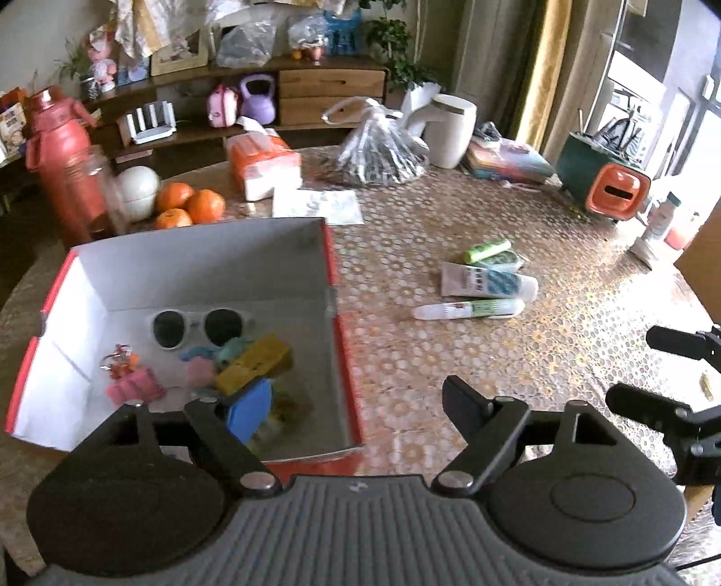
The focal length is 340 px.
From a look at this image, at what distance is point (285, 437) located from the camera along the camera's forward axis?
0.269 m

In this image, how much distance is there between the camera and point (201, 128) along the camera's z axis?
144.3 cm

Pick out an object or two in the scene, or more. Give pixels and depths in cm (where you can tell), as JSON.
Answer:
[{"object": "red-and-white cardboard box", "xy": [218, 267], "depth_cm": 32.3}, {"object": "clear glass jar", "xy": [106, 189]}]

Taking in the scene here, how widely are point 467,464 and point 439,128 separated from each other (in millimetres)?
621

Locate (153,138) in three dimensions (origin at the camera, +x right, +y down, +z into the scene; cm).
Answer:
(-104.7, -83.9, 136.9)

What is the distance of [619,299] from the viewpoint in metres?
0.428

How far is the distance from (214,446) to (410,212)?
483mm

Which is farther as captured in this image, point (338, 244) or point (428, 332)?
point (338, 244)

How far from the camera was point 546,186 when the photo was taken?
0.630 meters

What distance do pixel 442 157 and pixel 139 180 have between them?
0.536m

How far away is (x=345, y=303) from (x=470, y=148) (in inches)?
17.77

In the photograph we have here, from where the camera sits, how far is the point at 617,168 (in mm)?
477

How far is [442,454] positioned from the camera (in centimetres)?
27.4

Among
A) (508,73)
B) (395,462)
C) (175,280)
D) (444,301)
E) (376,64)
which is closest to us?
(395,462)

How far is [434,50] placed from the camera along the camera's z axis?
54.18 inches

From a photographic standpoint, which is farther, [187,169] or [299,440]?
[187,169]

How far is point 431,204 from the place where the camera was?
20.72 inches

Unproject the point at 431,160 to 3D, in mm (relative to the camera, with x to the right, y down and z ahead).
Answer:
(146, -276, 615)
